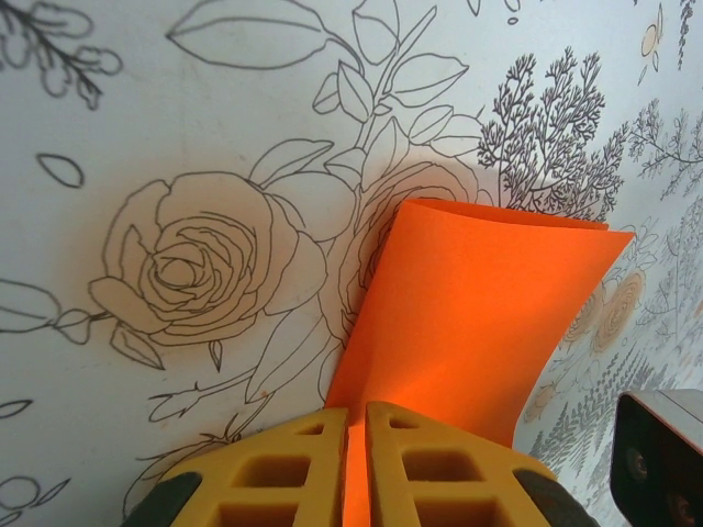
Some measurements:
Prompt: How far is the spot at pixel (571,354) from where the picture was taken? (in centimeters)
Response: Looks like 17.0 cm.

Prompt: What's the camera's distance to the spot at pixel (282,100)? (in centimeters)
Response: 5.8 cm from the camera.

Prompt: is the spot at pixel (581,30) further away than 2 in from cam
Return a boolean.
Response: true

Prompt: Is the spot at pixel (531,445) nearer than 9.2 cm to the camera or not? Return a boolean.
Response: false

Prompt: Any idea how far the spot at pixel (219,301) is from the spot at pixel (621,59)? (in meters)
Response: It comes to 0.112 m.

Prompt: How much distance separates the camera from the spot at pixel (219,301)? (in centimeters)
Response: Looks like 6.4 cm.

